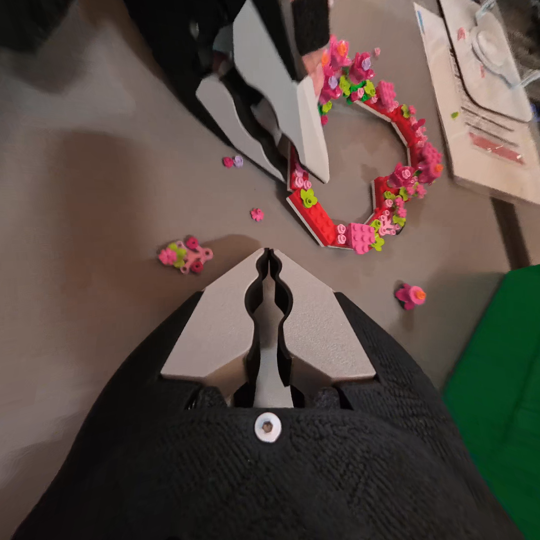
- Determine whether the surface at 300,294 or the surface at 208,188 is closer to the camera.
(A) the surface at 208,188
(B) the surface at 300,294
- B
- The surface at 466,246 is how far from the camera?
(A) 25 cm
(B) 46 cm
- A
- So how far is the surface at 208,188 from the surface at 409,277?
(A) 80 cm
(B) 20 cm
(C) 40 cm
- B
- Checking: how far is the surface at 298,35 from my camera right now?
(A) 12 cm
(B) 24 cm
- A
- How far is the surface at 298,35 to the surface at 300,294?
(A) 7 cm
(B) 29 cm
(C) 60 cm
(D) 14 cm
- D
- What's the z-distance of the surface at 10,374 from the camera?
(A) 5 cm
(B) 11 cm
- B
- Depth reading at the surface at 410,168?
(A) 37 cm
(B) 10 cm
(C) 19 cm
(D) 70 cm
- C
